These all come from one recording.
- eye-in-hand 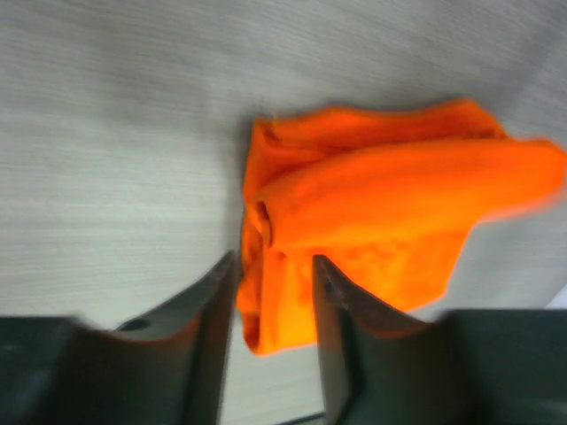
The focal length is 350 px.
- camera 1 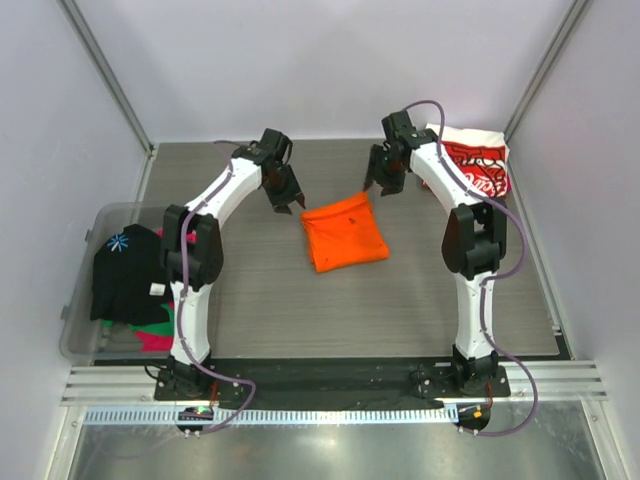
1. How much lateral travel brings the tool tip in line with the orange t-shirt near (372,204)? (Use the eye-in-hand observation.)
Should be 0.05 m right.
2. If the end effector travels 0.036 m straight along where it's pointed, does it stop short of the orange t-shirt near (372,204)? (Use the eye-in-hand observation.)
yes
